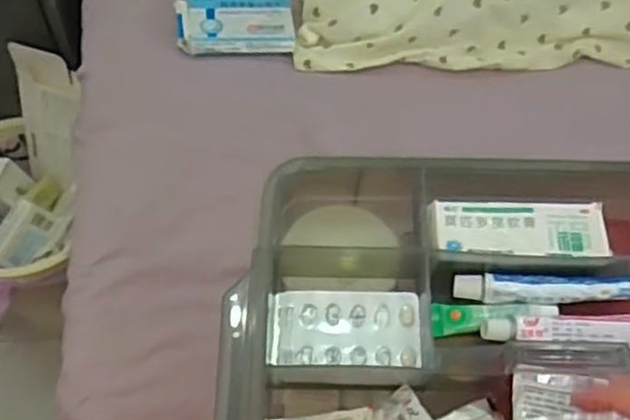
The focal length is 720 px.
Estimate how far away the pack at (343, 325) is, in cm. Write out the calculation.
Opposite edges: (268, 327), (421, 329)
True size ≈ 9.0 cm
Size in the image = sqrt((421 - 268)^2 + (329 - 327)^2) = 153 px
Depth = focal length * true size / size in the image = 720 * 9.0 / 153 = 42.4 cm
